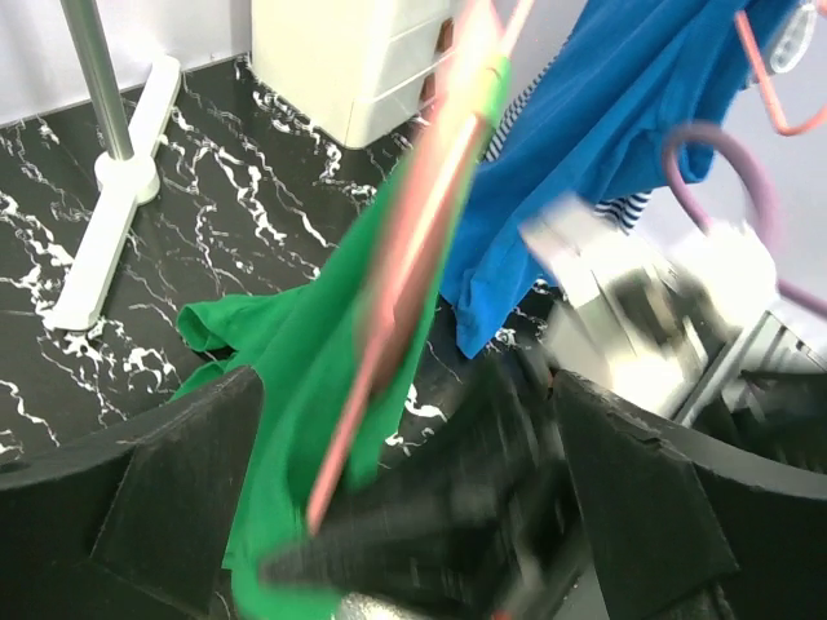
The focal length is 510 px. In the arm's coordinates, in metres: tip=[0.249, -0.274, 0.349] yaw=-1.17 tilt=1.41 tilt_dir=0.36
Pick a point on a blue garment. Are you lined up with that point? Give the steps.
Blue garment: at (644, 67)
Going straight down, the gripper lands at: (309, 530)
Gap right in the image ≈ 0.195 m
Gap up in the image ≈ 0.304 m
Image right, in the arm's axes = (cos(yaw), sin(yaw)) = (cos(-1.17), sin(-1.17)) = (0.390, -0.921)
Image up, in the arm's axes = (-sin(yaw), cos(yaw)) = (0.921, 0.390)
Move = gap right × image right + gap up × image up = 0.195 × (0.390, -0.921) + 0.304 × (0.921, 0.390) = (0.356, -0.061) m
Target = tip + move = (0.249, -0.274) + (0.356, -0.061) = (0.605, -0.335) m
Length of the move = √(0.356² + (-0.061)²) = 0.361 m
Lined up (within 0.02 m)? 0.361 ≥ 0.02, so no
